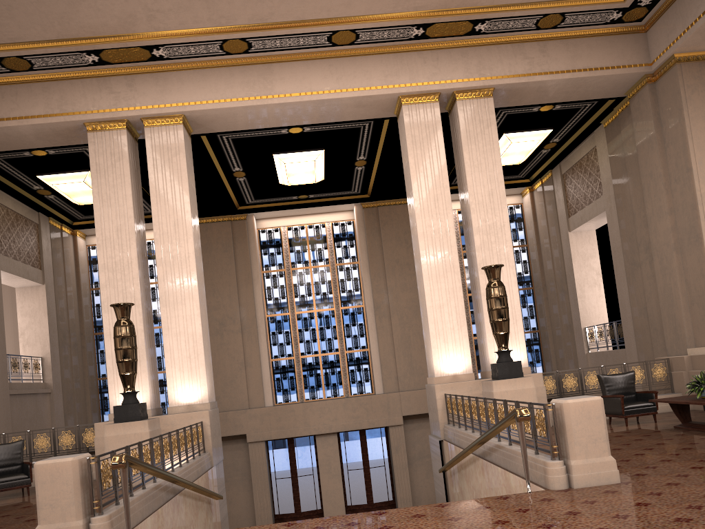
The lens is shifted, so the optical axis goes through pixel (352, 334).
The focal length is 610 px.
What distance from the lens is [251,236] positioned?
1784 cm

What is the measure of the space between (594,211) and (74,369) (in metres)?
14.2

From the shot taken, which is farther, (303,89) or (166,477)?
(303,89)

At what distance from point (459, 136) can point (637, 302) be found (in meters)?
5.37

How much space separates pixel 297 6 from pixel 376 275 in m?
8.95

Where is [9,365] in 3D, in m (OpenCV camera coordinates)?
(-7.75, 0.71, 13.72)

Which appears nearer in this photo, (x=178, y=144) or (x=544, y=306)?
(x=178, y=144)

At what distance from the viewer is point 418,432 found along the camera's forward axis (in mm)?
17848

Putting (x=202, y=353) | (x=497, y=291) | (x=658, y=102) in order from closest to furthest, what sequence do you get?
(x=497, y=291) → (x=202, y=353) → (x=658, y=102)

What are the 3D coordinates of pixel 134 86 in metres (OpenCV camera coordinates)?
(-3.93, -4.46, 10.93)

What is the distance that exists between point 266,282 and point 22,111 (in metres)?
8.55

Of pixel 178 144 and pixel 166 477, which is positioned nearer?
pixel 166 477

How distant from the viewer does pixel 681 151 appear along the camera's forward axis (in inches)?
434

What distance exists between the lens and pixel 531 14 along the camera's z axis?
10.7 meters

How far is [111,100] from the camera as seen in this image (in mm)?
10897

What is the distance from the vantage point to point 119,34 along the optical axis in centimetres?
1006

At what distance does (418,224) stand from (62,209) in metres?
10.2

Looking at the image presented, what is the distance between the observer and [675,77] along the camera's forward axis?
35.9ft

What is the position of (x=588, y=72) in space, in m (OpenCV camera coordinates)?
(4.43, -4.90, 11.37)

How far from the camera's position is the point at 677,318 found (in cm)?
1144

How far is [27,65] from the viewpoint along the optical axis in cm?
1052

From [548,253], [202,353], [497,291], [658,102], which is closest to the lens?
[497,291]

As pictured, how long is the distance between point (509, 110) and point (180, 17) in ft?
22.6
